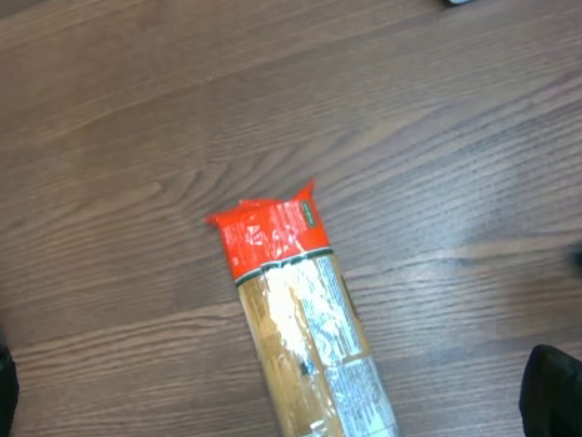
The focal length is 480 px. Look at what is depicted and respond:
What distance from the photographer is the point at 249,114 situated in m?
0.45

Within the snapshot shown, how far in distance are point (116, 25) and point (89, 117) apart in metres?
0.11

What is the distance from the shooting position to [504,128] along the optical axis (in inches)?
15.88

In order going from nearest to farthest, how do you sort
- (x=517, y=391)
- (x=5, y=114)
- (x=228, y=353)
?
(x=517, y=391), (x=228, y=353), (x=5, y=114)

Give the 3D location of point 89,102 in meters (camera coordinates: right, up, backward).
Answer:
(-0.208, 0.119, -0.480)

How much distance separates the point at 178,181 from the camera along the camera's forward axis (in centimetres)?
44.1

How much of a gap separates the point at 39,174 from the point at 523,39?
471 mm

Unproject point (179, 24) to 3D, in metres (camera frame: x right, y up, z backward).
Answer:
(-0.116, 0.201, -0.485)

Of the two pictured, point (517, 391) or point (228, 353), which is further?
point (228, 353)

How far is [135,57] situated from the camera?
484mm

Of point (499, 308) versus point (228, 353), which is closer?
point (499, 308)

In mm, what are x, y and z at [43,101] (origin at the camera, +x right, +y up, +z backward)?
(-264, 124, -491)

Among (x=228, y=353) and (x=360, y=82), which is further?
(x=360, y=82)

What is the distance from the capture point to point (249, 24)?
47.0cm

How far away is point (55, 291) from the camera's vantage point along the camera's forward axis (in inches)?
17.16

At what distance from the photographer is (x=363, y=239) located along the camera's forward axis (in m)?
0.40

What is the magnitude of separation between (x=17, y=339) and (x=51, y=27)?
13.29 inches

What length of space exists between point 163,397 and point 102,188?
20.1cm

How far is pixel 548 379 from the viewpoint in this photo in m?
0.08

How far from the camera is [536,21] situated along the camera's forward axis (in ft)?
1.38

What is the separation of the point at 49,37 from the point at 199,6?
0.18 m

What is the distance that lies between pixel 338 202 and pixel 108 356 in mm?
239

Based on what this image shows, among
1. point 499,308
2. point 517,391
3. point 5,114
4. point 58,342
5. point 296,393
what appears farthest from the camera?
point 5,114
